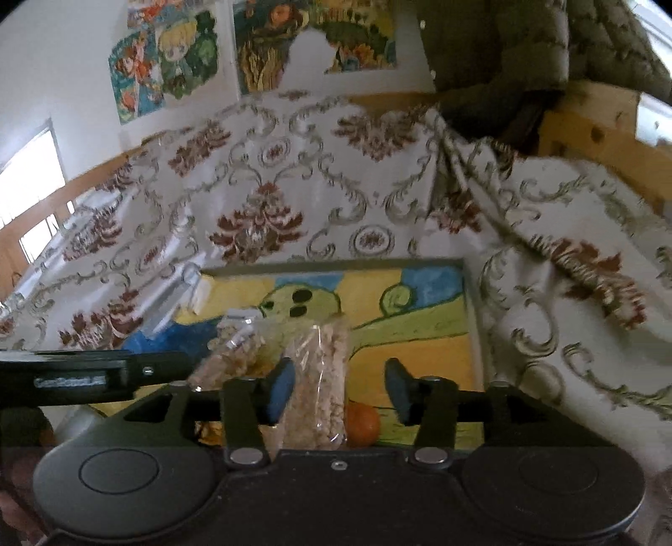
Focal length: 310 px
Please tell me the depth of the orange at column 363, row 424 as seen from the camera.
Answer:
It's about 196 mm away.
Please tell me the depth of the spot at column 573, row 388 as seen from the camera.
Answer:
It's about 163 mm away.
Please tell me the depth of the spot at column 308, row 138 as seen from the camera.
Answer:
It's about 572 mm away.
